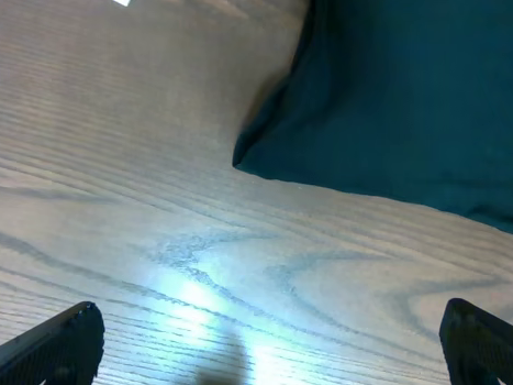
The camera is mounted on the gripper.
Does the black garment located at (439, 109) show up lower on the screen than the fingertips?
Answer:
No.
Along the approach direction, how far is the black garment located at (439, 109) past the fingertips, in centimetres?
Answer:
Still 25 cm.
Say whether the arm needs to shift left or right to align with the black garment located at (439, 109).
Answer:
Should be right.
